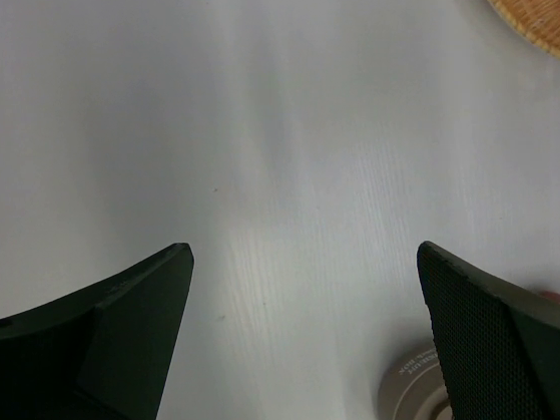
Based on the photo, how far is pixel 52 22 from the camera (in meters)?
0.28

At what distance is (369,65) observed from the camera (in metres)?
0.32

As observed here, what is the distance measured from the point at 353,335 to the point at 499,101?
25.4cm

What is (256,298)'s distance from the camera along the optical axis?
13.15 inches

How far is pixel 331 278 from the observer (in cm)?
34.3

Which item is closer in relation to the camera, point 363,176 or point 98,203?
point 98,203

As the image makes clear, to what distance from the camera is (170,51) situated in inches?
11.66

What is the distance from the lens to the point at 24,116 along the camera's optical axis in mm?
286

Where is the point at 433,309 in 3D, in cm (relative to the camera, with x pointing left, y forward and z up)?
(-5.2, 13.1, -3.4)

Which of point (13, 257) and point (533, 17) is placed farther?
point (533, 17)

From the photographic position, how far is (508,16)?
12.11 inches

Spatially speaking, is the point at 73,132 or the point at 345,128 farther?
the point at 345,128

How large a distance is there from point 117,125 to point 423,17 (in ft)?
0.88

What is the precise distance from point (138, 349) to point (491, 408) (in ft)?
0.29

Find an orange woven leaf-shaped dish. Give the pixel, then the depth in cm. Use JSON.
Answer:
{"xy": [549, 6], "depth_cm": 33.3}

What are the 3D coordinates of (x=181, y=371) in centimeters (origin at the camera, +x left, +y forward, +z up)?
(8.1, 33.1, -13.4)

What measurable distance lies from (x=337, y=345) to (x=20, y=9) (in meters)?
0.36

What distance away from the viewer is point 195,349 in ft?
1.08
